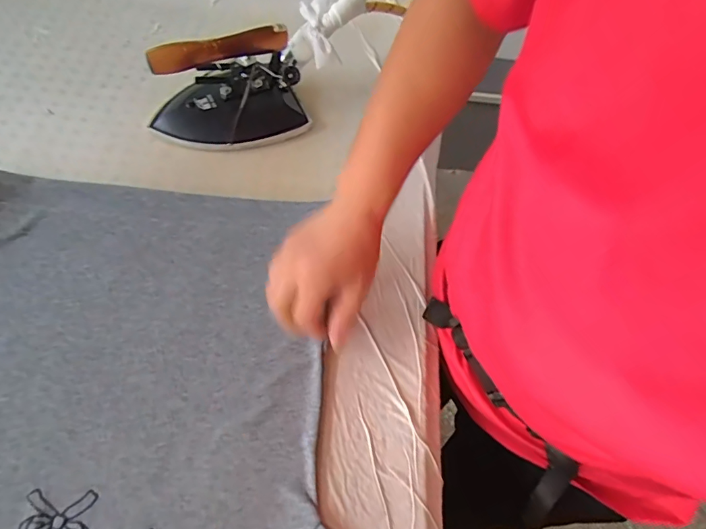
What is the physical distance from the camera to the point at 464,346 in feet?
1.430

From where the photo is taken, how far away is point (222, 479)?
1.344 ft

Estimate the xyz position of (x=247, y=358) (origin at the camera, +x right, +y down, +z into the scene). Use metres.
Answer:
(-0.109, 0.097, 0.464)

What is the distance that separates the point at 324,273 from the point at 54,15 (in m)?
0.690

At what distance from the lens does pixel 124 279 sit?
492 millimetres

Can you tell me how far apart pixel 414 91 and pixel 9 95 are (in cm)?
58.5

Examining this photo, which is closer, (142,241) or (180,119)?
(142,241)

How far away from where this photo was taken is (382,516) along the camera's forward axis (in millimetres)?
415

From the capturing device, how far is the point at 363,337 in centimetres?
48.5

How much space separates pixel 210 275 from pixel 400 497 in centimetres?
29.7

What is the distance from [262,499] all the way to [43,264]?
34.6 cm

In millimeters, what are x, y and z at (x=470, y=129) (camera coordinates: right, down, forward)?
(161, -188, 632)

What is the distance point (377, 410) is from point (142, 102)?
0.512 m

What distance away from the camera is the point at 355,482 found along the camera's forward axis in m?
0.425

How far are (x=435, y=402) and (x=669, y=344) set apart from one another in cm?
27.1

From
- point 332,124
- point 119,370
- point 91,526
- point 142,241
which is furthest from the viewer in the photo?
point 332,124

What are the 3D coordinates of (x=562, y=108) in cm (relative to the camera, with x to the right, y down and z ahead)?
(11.5, -8.6, 25.4)

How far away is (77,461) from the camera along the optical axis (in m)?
0.402

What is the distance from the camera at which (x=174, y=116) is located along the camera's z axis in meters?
0.583

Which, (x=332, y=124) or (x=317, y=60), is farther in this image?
(x=332, y=124)

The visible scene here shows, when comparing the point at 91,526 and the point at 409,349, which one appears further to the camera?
the point at 409,349

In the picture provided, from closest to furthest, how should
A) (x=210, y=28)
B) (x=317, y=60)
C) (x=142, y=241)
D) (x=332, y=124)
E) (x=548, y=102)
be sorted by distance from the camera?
(x=548, y=102)
(x=142, y=241)
(x=317, y=60)
(x=332, y=124)
(x=210, y=28)

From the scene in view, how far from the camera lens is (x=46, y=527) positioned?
1.236 ft
